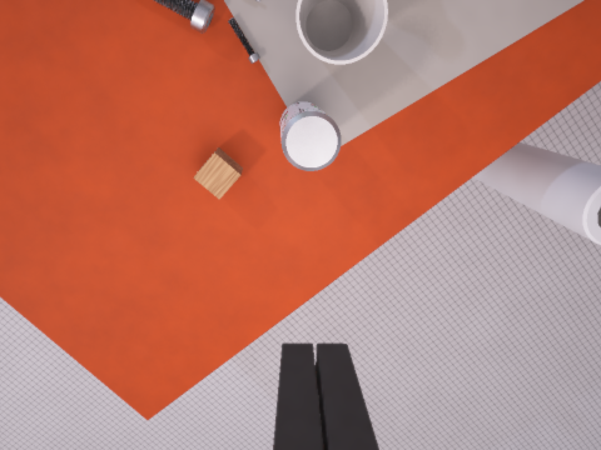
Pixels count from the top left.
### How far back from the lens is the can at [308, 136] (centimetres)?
39.2

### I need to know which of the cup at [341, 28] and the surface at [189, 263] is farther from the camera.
surface at [189, 263]

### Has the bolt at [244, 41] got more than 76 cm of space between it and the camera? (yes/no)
No

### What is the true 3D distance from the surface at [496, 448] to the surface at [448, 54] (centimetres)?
141.6

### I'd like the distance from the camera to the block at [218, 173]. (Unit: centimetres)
49.6

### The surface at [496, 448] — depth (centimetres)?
148.4

